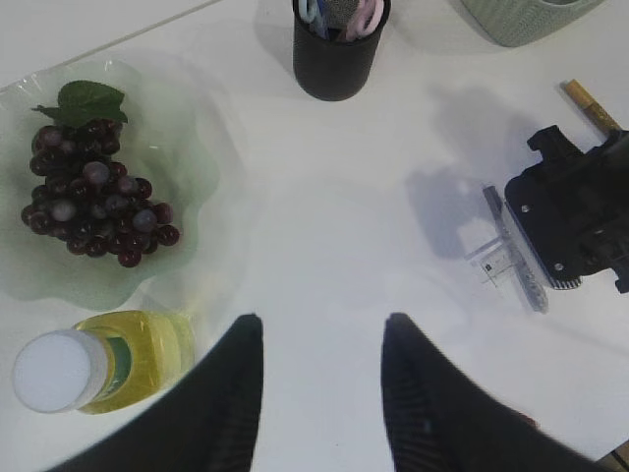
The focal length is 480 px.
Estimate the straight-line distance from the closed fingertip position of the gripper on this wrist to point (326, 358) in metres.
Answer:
0.337

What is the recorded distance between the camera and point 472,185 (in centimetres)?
48.8

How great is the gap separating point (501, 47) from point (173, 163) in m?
0.367

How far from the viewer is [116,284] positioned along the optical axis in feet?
1.367

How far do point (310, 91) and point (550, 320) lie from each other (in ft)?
1.063

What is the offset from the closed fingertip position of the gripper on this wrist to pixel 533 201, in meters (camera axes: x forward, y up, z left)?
(0.216, 0.045, -0.148)

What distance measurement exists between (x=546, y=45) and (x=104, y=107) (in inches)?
17.99

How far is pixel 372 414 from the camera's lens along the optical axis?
1.427 feet

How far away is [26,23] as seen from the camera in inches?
19.82

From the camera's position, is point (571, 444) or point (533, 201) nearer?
point (533, 201)

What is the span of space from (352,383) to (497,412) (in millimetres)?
381

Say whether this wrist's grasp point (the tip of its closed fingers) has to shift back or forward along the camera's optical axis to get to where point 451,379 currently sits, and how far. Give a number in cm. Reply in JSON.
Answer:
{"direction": "back", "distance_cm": 3.3}

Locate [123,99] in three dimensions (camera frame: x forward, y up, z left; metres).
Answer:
(0.449, 0.111, 0.177)

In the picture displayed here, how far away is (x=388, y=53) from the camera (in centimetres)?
51.8

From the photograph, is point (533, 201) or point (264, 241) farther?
point (264, 241)

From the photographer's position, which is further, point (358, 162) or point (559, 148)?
point (358, 162)

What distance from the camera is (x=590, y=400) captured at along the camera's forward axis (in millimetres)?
447

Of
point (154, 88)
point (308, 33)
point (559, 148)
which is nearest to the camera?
point (559, 148)

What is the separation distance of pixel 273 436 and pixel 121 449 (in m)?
0.395

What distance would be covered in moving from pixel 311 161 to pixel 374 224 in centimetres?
9.0

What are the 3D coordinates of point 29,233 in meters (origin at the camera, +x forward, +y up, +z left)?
(0.432, -0.012, 0.252)

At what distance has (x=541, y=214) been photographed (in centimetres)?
33.4

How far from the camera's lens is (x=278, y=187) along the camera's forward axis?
47.9 centimetres

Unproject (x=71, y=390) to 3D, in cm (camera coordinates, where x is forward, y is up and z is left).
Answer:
(23.8, -8.3, 11.9)

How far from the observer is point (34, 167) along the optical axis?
0.421 meters

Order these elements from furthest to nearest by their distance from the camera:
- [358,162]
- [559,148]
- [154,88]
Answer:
1. [358,162]
2. [154,88]
3. [559,148]

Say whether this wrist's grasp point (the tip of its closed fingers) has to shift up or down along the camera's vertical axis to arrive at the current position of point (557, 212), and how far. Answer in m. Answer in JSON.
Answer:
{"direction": "up", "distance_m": 0.036}
